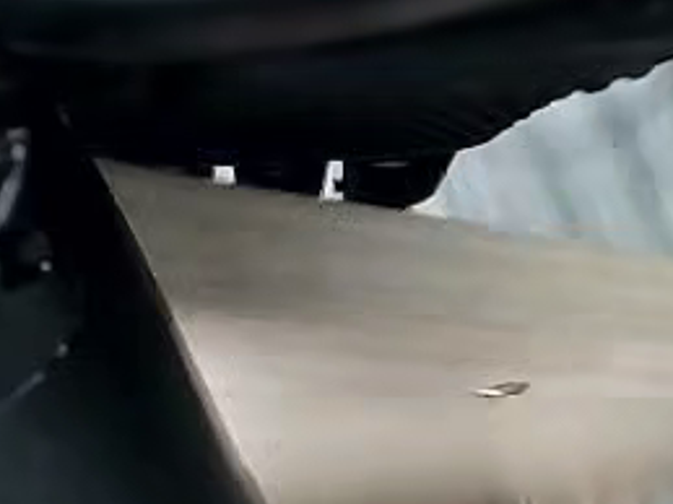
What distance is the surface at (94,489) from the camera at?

64 millimetres

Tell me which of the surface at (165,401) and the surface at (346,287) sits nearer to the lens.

the surface at (165,401)

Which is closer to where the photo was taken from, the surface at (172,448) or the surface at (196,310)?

the surface at (172,448)

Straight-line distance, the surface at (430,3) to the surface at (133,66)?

23 millimetres

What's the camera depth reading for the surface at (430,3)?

59 millimetres

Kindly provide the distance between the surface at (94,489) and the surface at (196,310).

52 millimetres

